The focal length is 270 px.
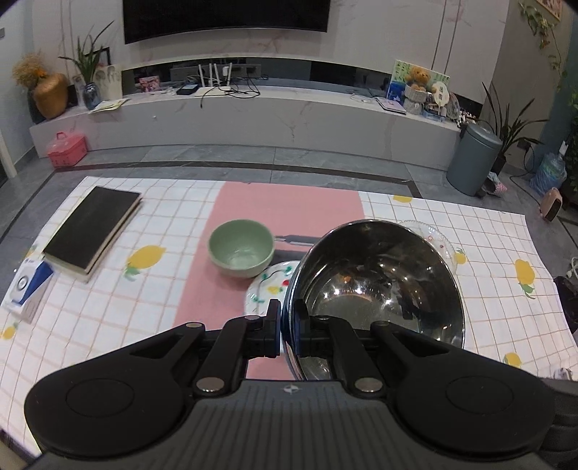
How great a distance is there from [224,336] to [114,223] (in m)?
0.461

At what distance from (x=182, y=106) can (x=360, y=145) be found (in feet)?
3.429

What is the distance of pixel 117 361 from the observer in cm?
6.0

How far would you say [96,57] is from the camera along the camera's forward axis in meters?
1.117

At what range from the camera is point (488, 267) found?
0.446 metres

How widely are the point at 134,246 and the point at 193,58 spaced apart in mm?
1462

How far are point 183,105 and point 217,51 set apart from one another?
40.5 cm

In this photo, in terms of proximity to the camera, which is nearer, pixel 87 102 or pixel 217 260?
pixel 217 260

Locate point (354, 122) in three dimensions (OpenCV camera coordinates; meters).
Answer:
(0.358, -0.654, 1.356)

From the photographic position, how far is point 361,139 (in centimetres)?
142.8

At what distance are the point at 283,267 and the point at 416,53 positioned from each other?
5.278 ft

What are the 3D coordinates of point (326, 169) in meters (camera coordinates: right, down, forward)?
(0.193, -0.378, 1.374)

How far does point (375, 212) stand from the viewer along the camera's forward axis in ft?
1.740

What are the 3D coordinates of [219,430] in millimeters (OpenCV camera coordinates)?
(-14, 38, 44)

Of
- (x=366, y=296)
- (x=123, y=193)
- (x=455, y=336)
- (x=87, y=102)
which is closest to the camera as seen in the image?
(x=455, y=336)

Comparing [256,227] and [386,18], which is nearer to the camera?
[256,227]

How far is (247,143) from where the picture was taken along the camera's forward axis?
1.476 m

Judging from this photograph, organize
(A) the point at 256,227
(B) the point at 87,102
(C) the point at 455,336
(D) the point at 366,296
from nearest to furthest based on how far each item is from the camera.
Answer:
(C) the point at 455,336 < (D) the point at 366,296 < (A) the point at 256,227 < (B) the point at 87,102

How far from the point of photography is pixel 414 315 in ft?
0.588

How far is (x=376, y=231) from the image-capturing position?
6.84 inches

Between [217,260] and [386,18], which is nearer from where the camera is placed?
[217,260]

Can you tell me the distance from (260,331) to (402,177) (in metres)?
1.504

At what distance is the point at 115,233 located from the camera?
1.410ft
